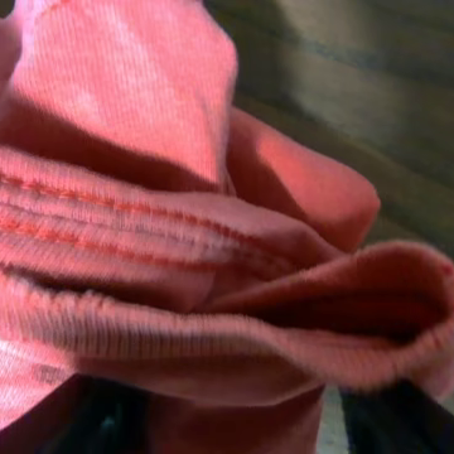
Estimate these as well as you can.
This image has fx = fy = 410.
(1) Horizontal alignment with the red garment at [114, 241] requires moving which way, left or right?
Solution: Left.
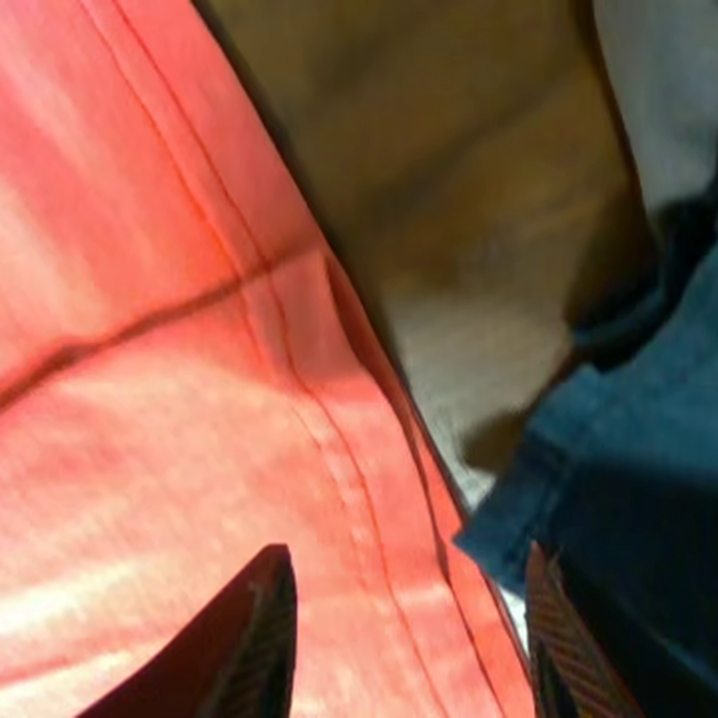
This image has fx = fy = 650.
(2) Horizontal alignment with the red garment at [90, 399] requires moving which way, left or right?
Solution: Left.
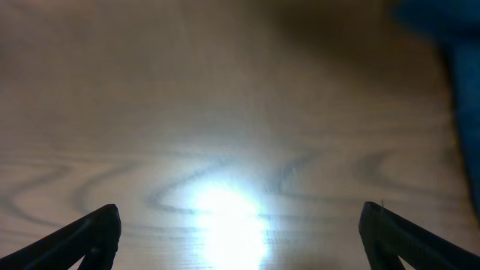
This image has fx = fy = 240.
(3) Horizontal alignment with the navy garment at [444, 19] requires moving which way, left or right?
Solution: Right.
